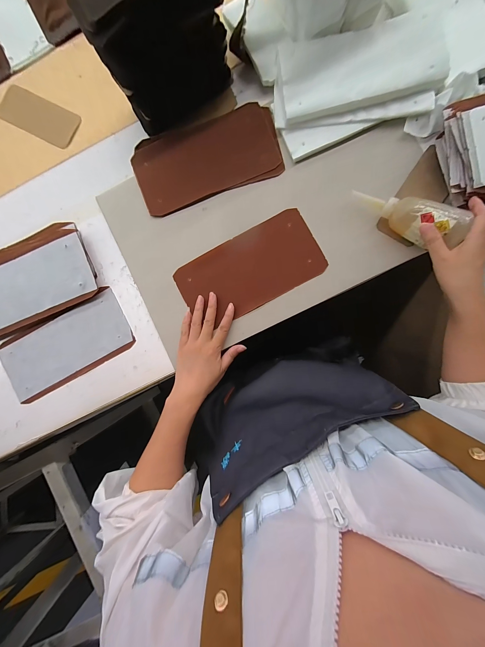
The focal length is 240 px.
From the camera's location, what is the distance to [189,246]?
443 millimetres

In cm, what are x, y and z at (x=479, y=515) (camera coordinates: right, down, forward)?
(15.8, 12.8, 16.1)

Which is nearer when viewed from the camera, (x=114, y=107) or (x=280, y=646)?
(x=280, y=646)

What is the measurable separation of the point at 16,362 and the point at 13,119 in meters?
0.467

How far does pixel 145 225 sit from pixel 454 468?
1.709ft

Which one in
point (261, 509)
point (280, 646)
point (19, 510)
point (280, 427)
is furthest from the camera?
point (19, 510)

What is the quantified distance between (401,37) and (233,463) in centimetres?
67.1

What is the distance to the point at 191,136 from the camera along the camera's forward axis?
17.74 inches

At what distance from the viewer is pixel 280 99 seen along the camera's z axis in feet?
1.320

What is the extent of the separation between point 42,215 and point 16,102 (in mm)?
227

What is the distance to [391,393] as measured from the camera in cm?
27.2

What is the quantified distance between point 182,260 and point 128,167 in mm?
203

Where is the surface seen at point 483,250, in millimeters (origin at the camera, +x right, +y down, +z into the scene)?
(324, -98, 325)

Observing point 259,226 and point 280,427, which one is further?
point 259,226

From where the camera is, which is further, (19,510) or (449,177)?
(19,510)

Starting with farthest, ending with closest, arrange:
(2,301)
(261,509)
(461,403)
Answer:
1. (2,301)
2. (461,403)
3. (261,509)

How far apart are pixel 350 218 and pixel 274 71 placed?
0.889ft

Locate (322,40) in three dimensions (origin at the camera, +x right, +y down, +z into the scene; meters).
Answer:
(0.130, -0.461, 0.393)

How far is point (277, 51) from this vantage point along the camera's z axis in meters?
0.384

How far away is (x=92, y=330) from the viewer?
0.446 m

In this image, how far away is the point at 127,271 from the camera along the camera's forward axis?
1.469 feet

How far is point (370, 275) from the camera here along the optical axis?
1.363ft

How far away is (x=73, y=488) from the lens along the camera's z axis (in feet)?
1.840
